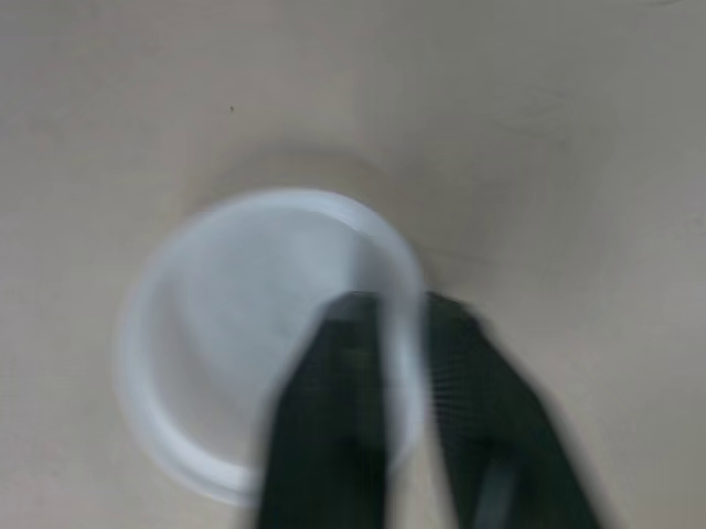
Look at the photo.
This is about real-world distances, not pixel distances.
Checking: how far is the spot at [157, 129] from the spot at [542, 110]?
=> 8.5 cm
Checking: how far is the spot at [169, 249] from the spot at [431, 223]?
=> 5.9 cm
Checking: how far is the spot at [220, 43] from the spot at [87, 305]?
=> 6.5 cm
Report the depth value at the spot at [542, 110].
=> 9.5 cm
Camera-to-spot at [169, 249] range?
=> 9.6 cm
